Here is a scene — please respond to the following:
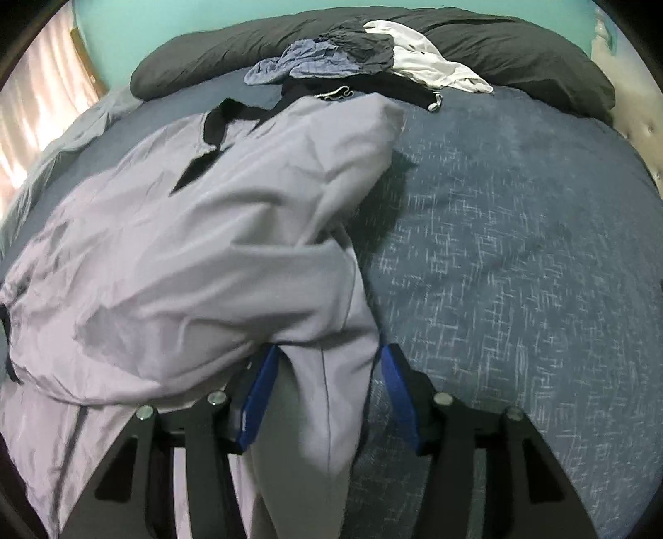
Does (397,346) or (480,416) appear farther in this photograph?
(397,346)

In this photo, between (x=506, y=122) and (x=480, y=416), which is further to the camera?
(x=506, y=122)

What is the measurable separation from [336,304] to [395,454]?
83 mm

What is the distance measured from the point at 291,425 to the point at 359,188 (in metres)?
0.137

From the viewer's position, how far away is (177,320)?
105 mm

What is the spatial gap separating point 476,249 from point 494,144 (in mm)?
197

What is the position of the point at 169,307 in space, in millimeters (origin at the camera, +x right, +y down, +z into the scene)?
(-76, 11, 104)

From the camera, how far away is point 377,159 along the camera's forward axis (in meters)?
0.153

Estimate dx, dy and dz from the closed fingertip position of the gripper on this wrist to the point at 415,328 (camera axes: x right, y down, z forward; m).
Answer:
(0.048, -0.012, 0.010)

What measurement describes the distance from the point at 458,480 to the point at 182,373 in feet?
0.401

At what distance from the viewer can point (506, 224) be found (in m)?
0.167

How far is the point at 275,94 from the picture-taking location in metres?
0.382

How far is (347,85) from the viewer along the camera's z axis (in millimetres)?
336

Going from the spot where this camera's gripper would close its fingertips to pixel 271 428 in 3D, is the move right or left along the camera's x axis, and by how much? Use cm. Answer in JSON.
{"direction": "left", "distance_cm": 2.8}

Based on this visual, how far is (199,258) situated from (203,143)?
27.0cm

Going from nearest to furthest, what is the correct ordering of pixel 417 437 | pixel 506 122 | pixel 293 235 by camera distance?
pixel 417 437
pixel 293 235
pixel 506 122

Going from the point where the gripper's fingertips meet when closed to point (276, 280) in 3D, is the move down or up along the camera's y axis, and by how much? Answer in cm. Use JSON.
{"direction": "up", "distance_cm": 3.8}

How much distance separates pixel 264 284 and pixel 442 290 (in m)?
0.106

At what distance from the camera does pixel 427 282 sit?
152 mm

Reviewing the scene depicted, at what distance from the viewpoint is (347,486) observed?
9.7 centimetres

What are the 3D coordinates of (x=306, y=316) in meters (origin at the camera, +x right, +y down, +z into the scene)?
(-0.010, 0.014, 0.114)

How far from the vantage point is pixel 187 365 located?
0.346 ft

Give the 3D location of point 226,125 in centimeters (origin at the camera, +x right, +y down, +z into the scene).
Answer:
(-15.0, -23.2, 29.7)

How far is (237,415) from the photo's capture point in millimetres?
69

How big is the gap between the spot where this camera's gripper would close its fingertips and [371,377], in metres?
0.024

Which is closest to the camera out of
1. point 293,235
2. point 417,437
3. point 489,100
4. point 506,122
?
point 417,437

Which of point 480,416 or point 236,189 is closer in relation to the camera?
point 480,416
